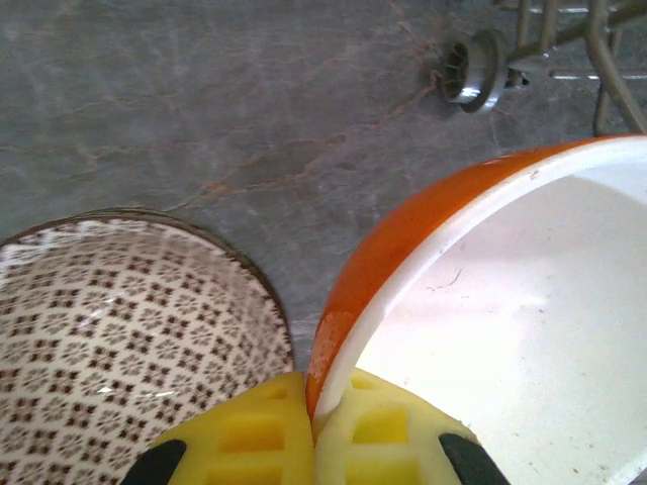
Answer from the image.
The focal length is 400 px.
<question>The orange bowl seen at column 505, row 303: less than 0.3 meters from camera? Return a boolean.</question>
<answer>True</answer>
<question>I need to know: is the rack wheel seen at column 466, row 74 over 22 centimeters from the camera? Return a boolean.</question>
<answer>False</answer>
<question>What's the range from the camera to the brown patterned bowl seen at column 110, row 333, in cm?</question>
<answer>17.8 centimeters.</answer>
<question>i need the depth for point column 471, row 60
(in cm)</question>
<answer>16.9 centimeters.</answer>
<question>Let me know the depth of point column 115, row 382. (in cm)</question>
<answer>18.1 centimeters.</answer>
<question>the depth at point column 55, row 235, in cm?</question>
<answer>12.4 centimeters.</answer>
